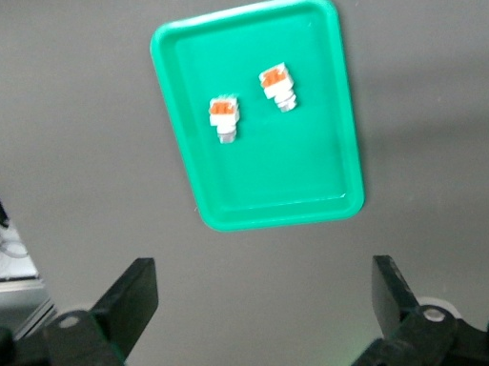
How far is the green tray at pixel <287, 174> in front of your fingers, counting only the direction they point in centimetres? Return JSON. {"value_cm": 42.4}
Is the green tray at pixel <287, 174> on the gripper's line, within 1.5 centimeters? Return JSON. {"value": false}
